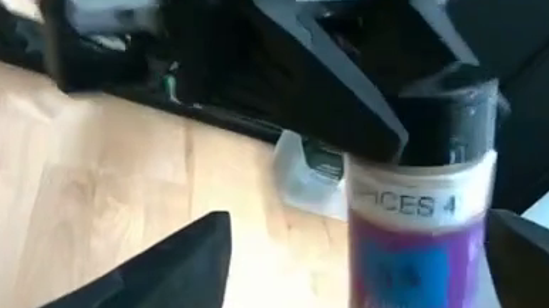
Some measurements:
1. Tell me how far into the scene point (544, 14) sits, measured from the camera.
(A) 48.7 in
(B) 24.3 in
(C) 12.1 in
A
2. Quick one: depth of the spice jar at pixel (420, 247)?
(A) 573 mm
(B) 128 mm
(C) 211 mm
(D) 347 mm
B
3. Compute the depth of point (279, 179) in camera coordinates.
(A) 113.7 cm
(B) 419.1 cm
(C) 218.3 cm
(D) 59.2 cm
D
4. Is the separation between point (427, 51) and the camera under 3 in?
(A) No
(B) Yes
A
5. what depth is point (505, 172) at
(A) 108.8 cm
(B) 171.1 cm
B
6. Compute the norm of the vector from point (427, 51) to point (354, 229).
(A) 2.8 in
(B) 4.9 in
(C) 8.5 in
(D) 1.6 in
A
